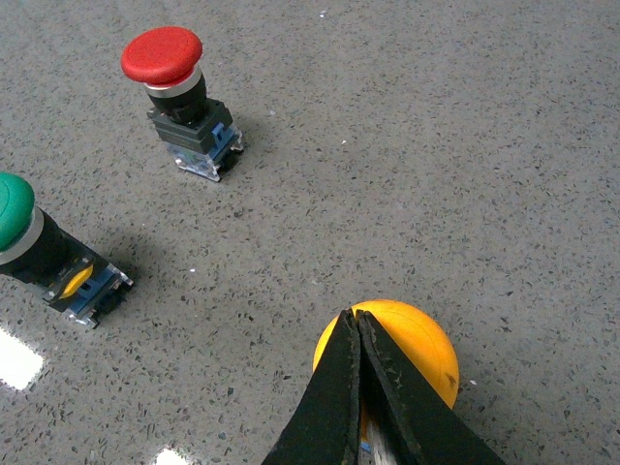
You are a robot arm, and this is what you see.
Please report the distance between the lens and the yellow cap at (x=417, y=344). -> approximately 99 mm
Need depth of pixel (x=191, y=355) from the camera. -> approximately 181 mm
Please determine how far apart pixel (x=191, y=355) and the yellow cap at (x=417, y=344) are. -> approximately 121 mm
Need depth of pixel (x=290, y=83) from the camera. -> approximately 267 mm
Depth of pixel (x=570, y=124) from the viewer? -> approximately 226 mm
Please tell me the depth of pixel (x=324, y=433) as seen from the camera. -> approximately 61 mm
